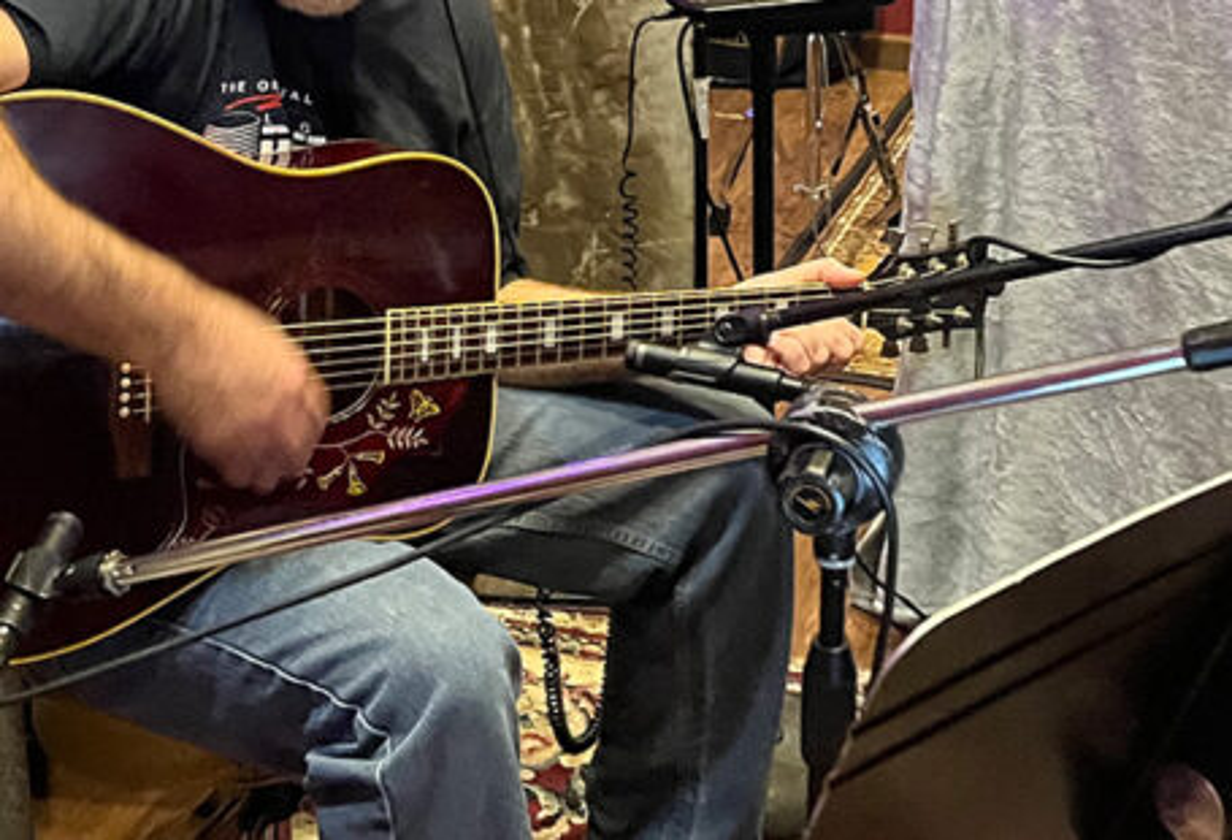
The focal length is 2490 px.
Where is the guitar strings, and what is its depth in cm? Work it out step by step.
Location: (494, 356)
Edges: (131, 383), (894, 280)
Apparent span = sqrt((894 - 131)**2 + (383 - 280)**2) = 770 px
Real span ~ 66.3 cm
Depth = focal length * real span / apparent span = 2490 * 66.3 / 770 = 214.4 cm
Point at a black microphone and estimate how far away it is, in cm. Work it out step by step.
Location: (713, 369)
Edges: (626, 350), (805, 391)
Apparent span = sqrt((805 - 626)**2 + (391 - 350)**2) = 184 px
Real span ~ 13.1 cm
Depth = focal length * real span / apparent span = 2490 * 13.1 / 184 = 177.3 cm
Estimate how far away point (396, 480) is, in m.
2.139
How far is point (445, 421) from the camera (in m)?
2.165
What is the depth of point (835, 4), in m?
2.622
